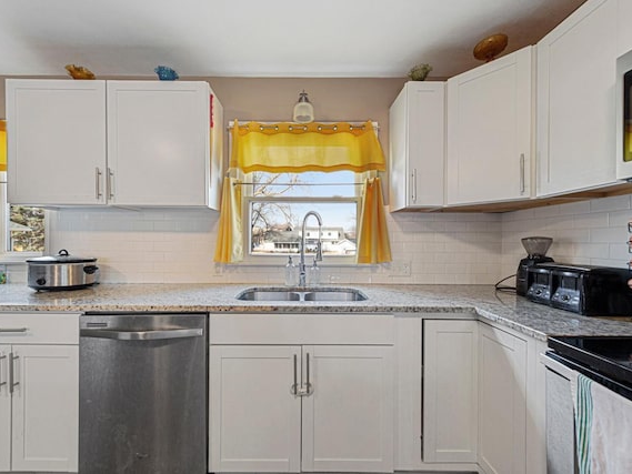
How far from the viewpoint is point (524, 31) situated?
2.00 metres

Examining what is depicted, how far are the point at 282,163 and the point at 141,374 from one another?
1.48 meters

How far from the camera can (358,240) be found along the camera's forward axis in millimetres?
2443

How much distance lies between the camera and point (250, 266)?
2.48 meters

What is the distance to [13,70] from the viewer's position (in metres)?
2.41

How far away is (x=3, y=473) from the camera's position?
173 centimetres

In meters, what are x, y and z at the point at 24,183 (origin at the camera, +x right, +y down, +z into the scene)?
(-1.69, -0.31, 2.05)

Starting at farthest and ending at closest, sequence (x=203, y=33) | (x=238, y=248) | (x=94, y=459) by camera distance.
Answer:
1. (x=238, y=248)
2. (x=203, y=33)
3. (x=94, y=459)

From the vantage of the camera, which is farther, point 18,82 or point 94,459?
point 18,82

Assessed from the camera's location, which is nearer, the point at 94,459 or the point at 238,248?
the point at 94,459

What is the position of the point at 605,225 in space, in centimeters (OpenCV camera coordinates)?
(138, -5, 170)

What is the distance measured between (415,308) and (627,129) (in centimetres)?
103

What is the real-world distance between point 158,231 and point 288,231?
90 centimetres

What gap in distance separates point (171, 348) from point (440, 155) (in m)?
1.77

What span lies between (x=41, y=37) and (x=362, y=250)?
7.53ft

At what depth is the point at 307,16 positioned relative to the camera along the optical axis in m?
1.84

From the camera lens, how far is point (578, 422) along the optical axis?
1046 mm

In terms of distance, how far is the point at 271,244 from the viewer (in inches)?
99.8

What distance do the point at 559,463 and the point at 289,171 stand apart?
1.96 meters

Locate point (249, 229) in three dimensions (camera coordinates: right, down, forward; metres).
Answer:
(-0.47, -0.05, 2.53)

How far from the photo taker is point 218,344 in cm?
170

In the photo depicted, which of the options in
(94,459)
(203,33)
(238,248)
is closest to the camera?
(94,459)
